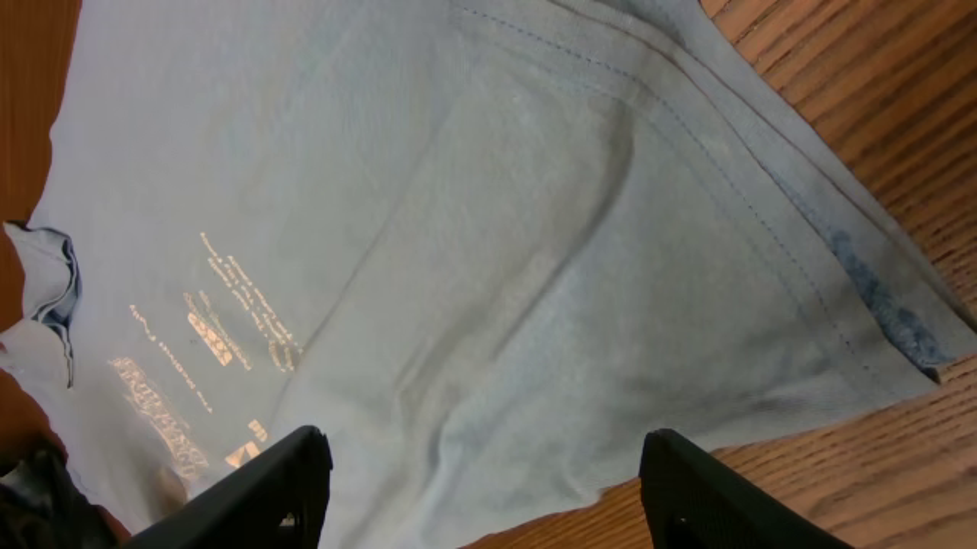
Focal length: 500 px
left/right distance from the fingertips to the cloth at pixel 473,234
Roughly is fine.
5 mm to the left, approximately.
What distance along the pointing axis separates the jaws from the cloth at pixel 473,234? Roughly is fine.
115 mm forward.
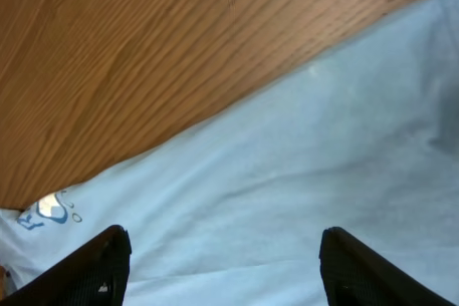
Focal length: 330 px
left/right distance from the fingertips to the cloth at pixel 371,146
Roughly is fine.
100 mm to the right, approximately.
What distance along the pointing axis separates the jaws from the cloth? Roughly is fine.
126 mm forward.
